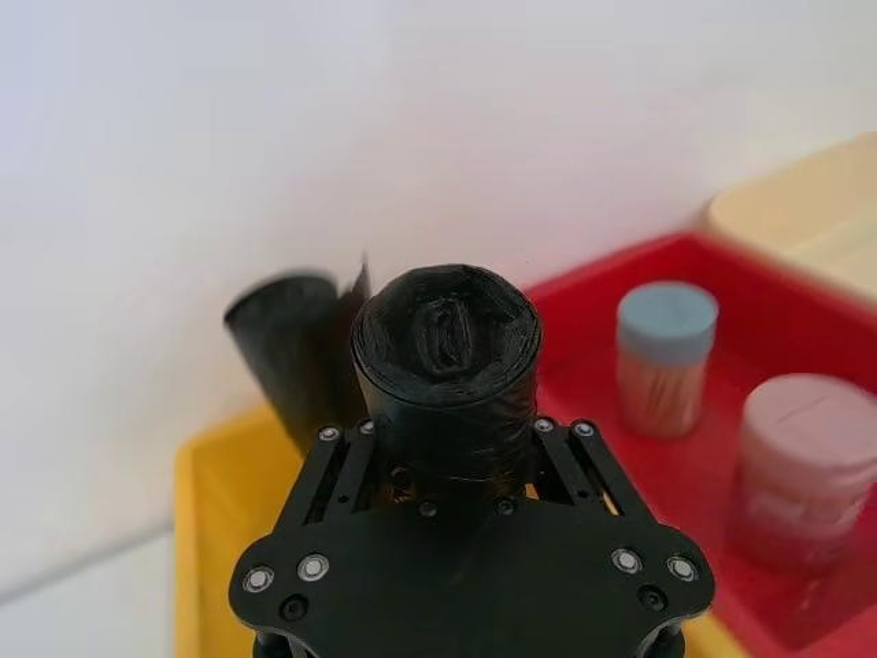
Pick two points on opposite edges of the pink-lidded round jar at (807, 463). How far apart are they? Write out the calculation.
Physical size ~ 7.9 cm
Edge pixels: (795, 566), (818, 374)
Size in pixels = sqrt((818 - 795)**2 + (566 - 374)**2) = 193 px
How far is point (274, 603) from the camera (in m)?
0.107
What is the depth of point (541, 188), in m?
0.343
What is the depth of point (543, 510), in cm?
12.5
